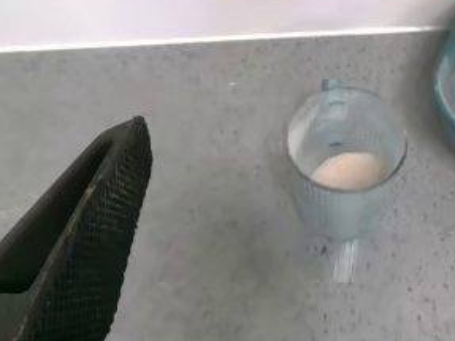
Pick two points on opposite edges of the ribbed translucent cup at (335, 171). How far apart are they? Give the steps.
Actual size ≈ 12.1 cm
Endpoints: (315, 232), (364, 91)
Size in pixels = √((364 − 315)² + (232 − 91)²) = 149 px
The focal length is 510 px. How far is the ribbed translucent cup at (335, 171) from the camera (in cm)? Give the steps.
Depth = focal length × actual size / size in pixels = 510 × 12.1 / 149 = 41.4 cm
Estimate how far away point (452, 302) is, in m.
0.400
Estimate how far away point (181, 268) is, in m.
0.422
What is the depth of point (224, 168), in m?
0.468
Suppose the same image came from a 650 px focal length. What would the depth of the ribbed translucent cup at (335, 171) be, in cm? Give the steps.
Depth = focal length × actual size / size in pixels = 650 × 12.1 / 149 = 52.8 cm
